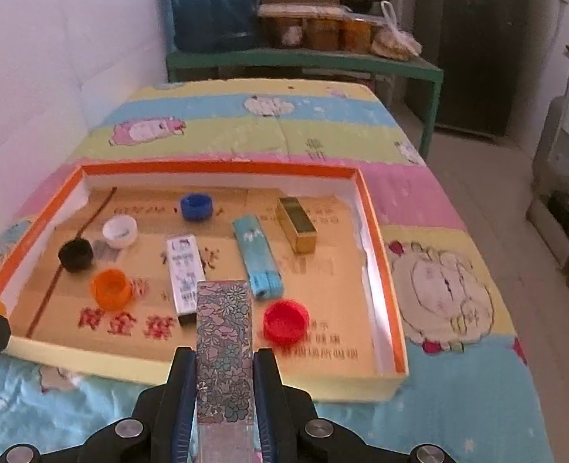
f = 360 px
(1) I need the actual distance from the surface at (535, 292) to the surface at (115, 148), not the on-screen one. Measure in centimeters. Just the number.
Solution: 126.6
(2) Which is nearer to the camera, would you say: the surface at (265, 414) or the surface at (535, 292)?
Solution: surface at (265, 414)
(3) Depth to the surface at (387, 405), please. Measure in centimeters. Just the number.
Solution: 20.0
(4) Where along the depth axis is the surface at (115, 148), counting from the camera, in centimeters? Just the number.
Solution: 45.7
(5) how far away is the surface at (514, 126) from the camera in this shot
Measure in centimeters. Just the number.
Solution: 194.5
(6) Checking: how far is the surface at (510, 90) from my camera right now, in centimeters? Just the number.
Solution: 176.6
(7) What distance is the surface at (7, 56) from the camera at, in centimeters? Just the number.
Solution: 29.9
